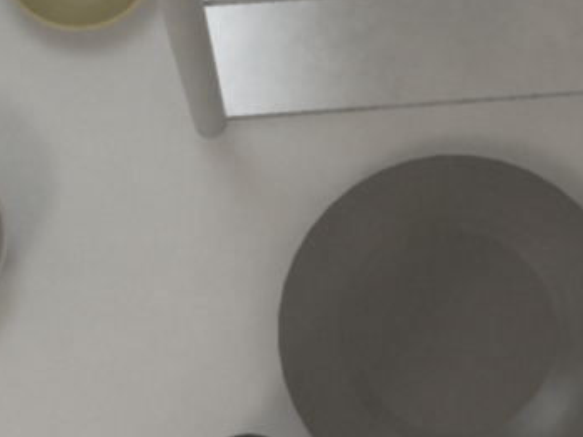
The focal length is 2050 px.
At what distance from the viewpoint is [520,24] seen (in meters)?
1.292

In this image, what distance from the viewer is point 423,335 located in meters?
1.275

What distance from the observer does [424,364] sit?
1273mm

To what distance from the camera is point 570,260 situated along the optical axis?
1274 millimetres

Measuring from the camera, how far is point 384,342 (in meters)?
1.275

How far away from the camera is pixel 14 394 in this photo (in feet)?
4.187

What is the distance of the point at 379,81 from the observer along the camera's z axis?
1.287 meters

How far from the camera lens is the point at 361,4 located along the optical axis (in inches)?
50.96

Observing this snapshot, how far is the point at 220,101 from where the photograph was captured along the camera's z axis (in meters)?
1.214
